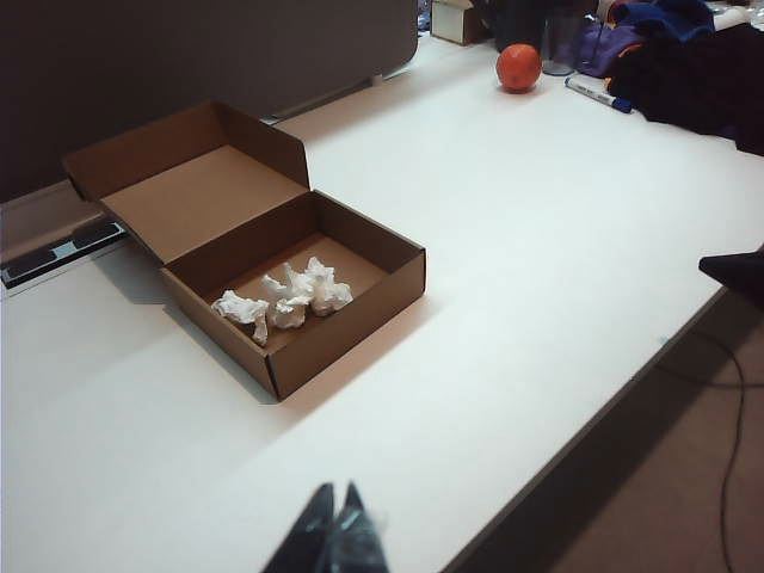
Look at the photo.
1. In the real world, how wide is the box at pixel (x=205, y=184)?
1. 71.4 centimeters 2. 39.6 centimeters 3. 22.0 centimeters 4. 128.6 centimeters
3
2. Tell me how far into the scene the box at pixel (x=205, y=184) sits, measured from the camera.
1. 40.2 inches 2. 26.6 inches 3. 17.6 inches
2
